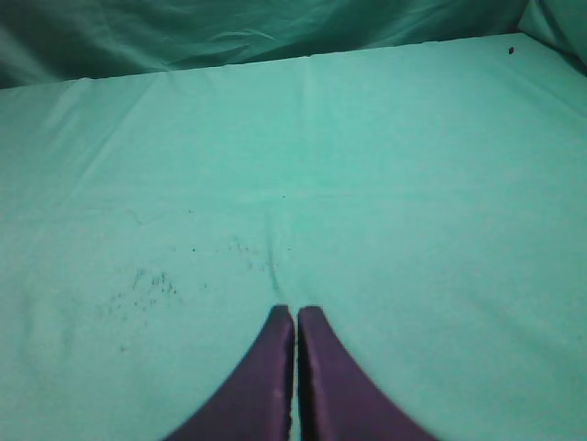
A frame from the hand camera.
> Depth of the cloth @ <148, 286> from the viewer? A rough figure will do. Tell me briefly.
13 inches or so.
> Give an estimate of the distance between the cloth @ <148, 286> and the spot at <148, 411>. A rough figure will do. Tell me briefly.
Straight line: 4 inches.
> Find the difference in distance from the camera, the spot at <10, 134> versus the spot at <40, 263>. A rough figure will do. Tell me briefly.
By about 9 inches.
